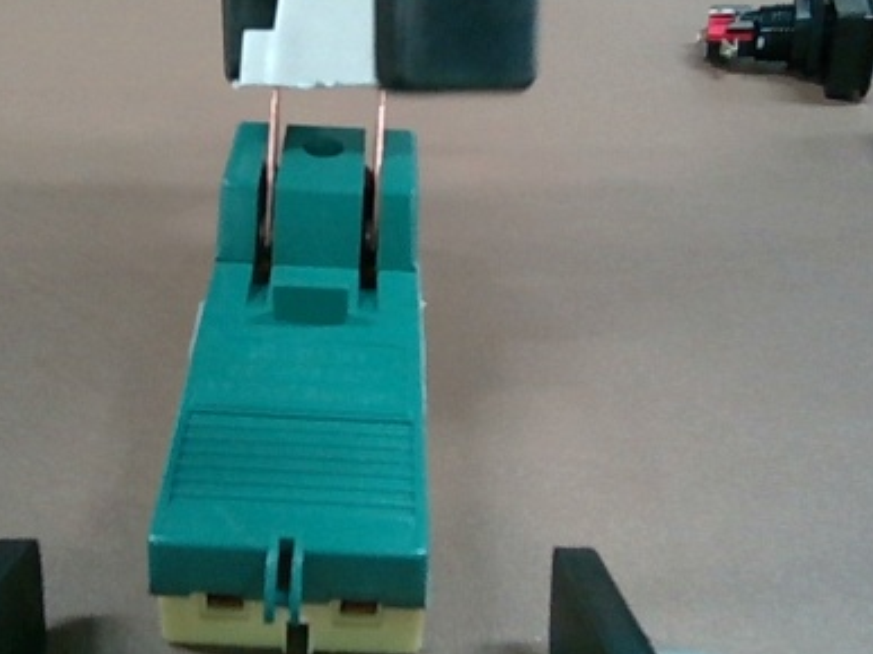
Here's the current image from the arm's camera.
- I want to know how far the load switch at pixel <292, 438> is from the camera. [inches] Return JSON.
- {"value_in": 5.8}
